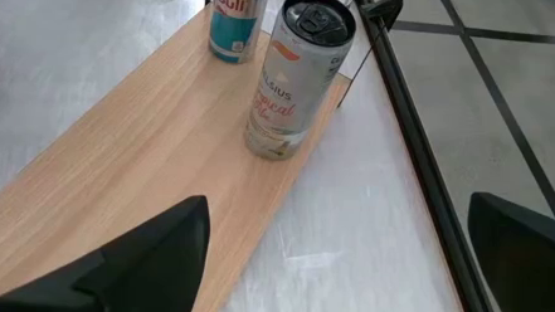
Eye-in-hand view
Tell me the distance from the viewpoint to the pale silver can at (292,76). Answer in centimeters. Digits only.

29.9

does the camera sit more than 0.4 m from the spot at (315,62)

Nope.

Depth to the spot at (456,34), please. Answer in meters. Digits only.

2.299

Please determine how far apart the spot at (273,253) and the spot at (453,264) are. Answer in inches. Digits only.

7.8

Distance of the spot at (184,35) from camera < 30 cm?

Nope.

